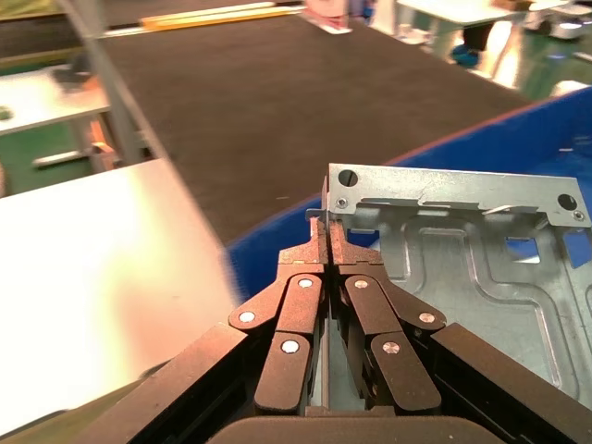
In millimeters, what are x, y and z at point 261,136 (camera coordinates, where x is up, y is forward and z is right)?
(135, 638, -55)

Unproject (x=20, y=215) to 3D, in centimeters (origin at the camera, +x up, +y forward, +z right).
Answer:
(1.5, 84.9, -58.0)

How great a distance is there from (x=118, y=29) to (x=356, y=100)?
70.9 cm

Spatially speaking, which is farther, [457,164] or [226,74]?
[226,74]

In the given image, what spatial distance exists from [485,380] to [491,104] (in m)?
0.742

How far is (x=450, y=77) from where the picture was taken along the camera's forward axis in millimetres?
795

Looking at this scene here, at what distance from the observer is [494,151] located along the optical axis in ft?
1.475

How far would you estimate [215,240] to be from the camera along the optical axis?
476mm

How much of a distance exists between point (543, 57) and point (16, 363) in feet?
12.897

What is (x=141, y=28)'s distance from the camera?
1.040m

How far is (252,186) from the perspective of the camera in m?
0.545

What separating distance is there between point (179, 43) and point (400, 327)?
1.005 m

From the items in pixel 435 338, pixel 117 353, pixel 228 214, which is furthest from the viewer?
pixel 117 353

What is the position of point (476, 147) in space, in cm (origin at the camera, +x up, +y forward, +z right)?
(8.0, 43.3, 19.5)

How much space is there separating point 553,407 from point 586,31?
4571 mm

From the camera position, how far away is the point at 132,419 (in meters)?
0.072

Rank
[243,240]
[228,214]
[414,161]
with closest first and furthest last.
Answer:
[243,240] < [414,161] < [228,214]

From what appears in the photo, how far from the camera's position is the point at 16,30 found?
1645 millimetres

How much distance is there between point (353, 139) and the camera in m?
0.631

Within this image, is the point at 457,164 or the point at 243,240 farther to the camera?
the point at 457,164

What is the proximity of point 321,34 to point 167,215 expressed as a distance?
1.861 ft

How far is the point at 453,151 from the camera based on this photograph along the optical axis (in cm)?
41.5

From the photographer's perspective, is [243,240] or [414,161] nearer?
[243,240]
